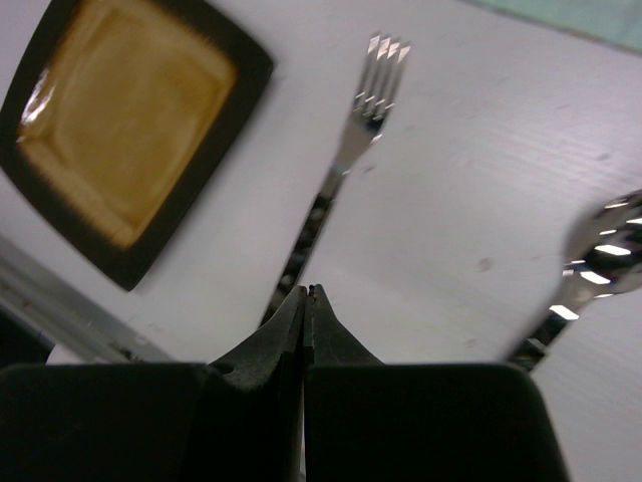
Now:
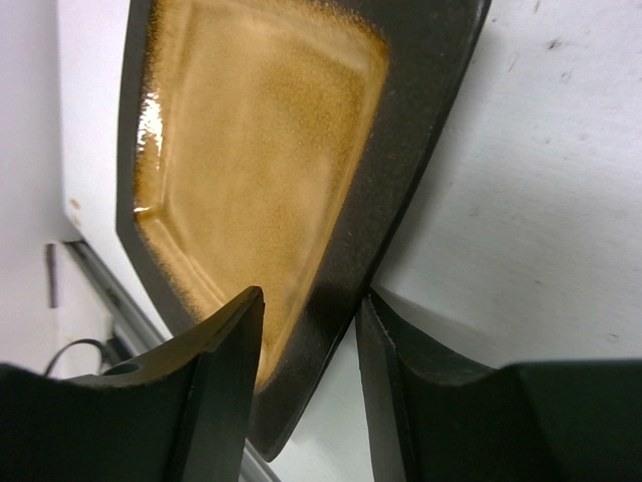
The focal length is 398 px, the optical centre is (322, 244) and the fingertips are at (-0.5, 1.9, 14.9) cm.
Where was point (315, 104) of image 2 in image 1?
[192, 90]
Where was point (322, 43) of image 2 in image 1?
[203, 61]
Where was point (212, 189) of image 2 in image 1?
[104, 126]
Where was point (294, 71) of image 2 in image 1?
[182, 70]
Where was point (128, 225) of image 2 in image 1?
[9, 142]
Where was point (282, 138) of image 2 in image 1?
[168, 102]
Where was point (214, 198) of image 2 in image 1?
[105, 132]
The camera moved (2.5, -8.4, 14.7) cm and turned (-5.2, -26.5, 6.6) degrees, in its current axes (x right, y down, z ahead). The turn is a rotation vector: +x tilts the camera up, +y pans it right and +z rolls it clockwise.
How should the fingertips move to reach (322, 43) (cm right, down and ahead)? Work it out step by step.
In image 1: (203, 61)
Lens distortion: too large to triangulate
Estimated depth ≈ 13.4 cm
Right of the camera = (x - centre x) * depth / focal length = (322 - 322) * 13.4 / 398 = 0.0 cm
Down from the camera = (y - centre y) * depth / focal length = (43 - 244) * 13.4 / 398 = -6.8 cm
Offset = (right, down, depth) - fingertips = (0.0, -6.8, 13.4) - (-0.5, 1.9, 14.9) = (0.5, -8.7, -1.5) cm
Would closing now pinch that exact spot? no
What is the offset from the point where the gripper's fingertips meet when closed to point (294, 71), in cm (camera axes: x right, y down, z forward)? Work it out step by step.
In image 1: (182, 70)
Lens distortion: too large to triangulate
Estimated depth ≈ 14.7 cm
Right of the camera = (x - centre x) * depth / focal length = (294 - 322) * 14.7 / 398 = -1.0 cm
Down from the camera = (y - centre y) * depth / focal length = (71 - 244) * 14.7 / 398 = -6.4 cm
Offset = (right, down, depth) - fingertips = (-1.0, -6.4, 14.7) - (-0.5, 1.9, 14.9) = (-0.5, -8.3, -0.2) cm
Would closing now pinch that exact spot? no
